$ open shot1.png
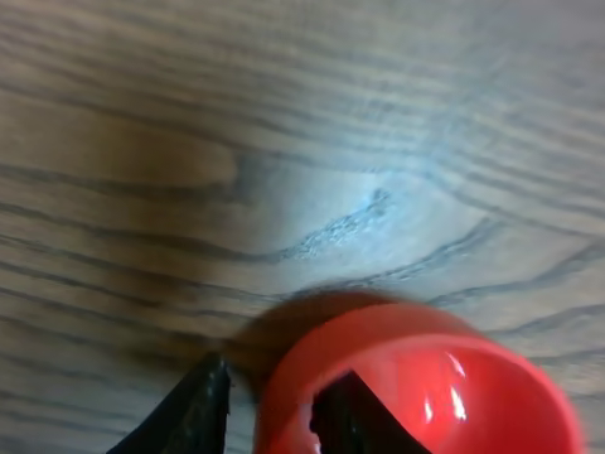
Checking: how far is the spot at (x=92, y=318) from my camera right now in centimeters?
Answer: 9.7
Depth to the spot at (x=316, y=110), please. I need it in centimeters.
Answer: 10.1
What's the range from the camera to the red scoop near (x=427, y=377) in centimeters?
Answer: 10.4
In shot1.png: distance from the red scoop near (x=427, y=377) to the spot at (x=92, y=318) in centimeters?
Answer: 8.4
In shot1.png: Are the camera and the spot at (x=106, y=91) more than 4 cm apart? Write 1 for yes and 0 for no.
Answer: 1
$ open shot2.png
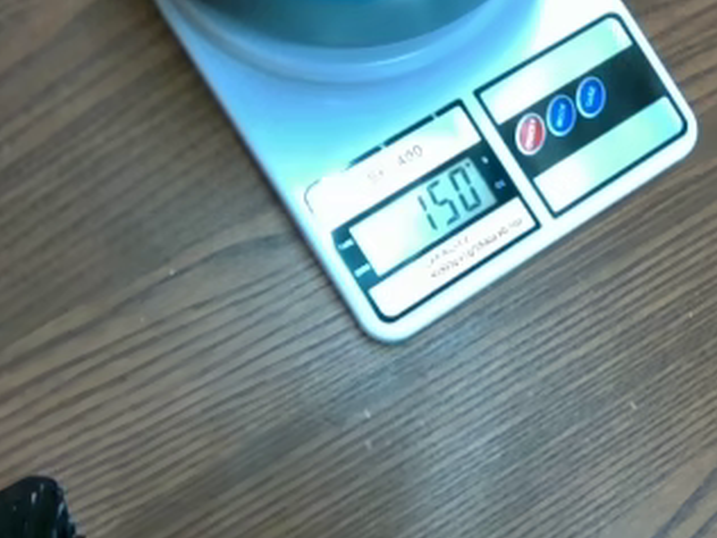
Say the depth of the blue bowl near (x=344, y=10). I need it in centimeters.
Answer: 19.6
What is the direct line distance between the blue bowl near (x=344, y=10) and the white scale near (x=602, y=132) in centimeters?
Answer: 12.2
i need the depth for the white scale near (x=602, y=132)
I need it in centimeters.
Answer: 27.0
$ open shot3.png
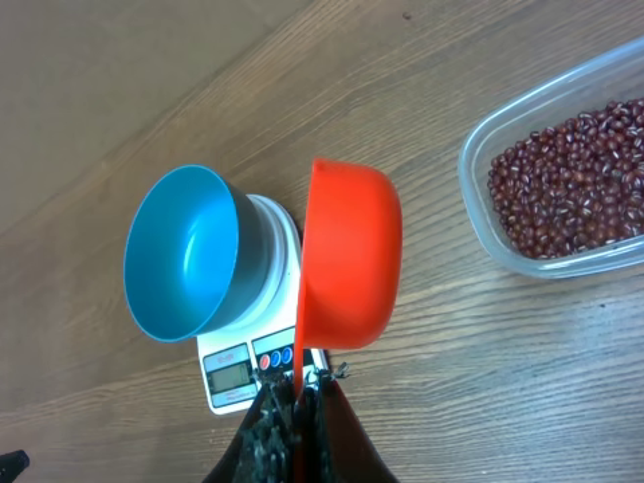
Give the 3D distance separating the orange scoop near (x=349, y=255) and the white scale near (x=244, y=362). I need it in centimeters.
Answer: 37.4
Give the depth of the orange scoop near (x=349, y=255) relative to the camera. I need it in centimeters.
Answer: 9.5
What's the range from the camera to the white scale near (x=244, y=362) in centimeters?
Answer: 43.9
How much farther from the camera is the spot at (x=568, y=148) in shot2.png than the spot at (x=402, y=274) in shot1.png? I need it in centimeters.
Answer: 16.2
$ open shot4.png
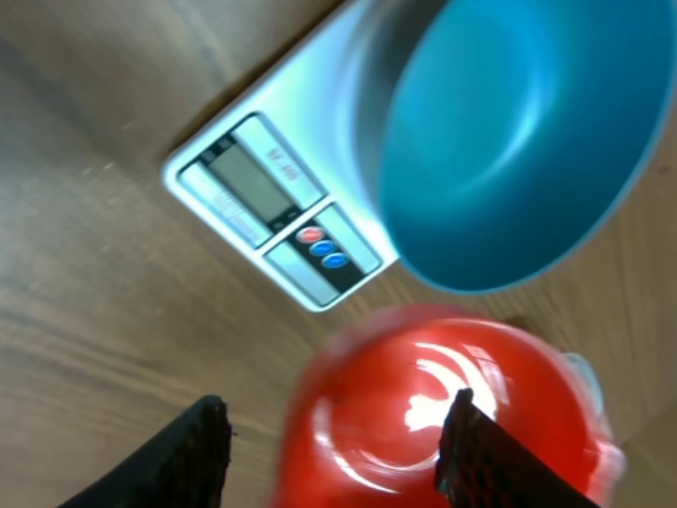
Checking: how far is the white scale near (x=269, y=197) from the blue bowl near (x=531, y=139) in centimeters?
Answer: 16.2
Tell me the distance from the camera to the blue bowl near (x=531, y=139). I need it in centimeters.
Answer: 28.4
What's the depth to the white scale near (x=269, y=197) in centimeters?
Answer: 26.6
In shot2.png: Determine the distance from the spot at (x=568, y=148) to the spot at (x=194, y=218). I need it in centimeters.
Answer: 14.1
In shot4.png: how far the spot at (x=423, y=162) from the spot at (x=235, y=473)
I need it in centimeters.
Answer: 31.1
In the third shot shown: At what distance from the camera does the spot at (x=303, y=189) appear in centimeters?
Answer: 46.4
